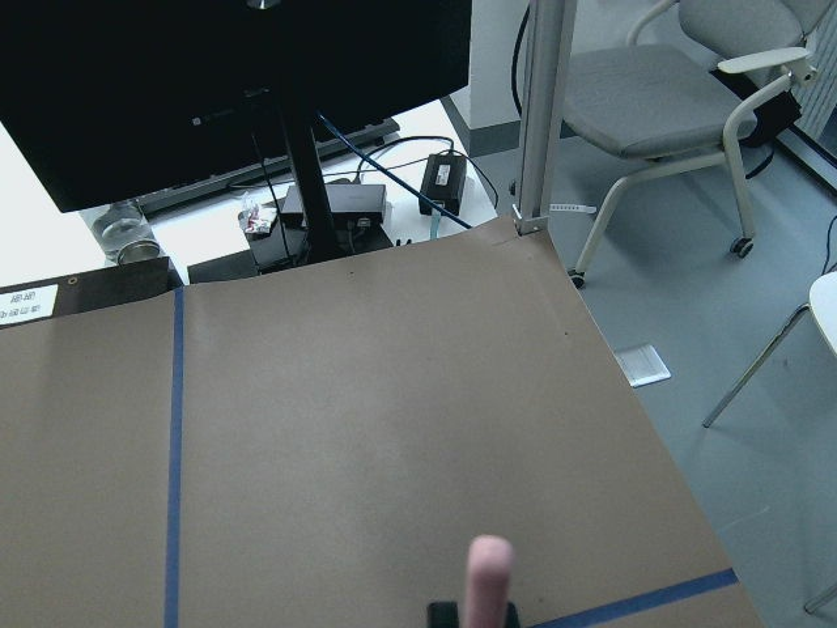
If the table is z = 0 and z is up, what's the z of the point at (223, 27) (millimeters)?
197mm.
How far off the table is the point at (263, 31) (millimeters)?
200mm.
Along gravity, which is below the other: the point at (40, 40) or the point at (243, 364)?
The point at (243, 364).
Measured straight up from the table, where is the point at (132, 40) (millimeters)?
206mm.
